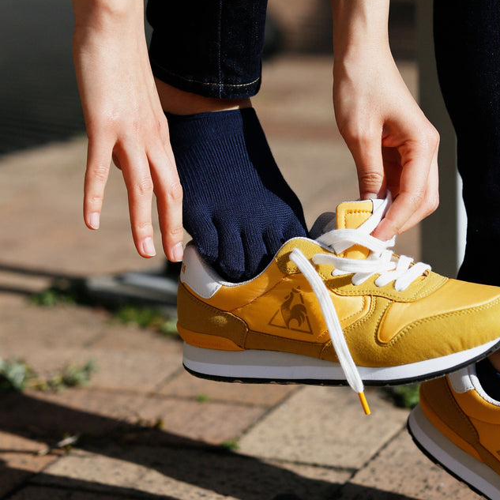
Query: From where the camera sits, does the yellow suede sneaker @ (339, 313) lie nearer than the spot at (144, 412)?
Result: yes
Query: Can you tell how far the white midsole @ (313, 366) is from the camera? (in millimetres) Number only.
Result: 918
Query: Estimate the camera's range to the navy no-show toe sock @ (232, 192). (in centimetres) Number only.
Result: 97.6
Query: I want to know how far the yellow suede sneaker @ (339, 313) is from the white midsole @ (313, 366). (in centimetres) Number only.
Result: 4.6
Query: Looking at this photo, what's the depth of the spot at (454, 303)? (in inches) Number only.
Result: 34.9
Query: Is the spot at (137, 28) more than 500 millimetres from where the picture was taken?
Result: yes
